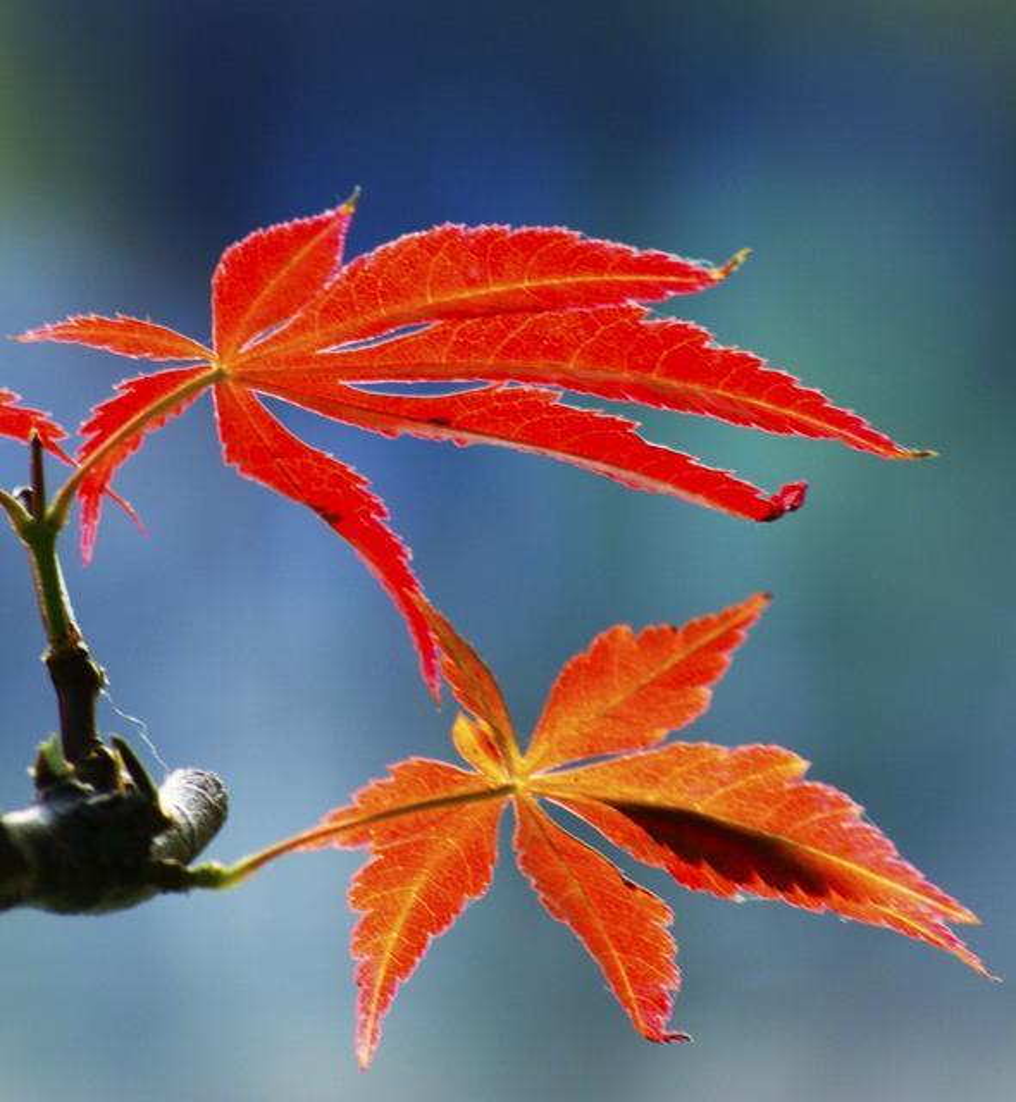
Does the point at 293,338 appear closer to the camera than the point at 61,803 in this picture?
no
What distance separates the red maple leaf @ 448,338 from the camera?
approx. 0.165m
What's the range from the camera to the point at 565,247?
approx. 0.156m
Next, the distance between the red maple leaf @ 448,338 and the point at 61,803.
approx. 0.048m
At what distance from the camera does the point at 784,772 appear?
approx. 0.157m
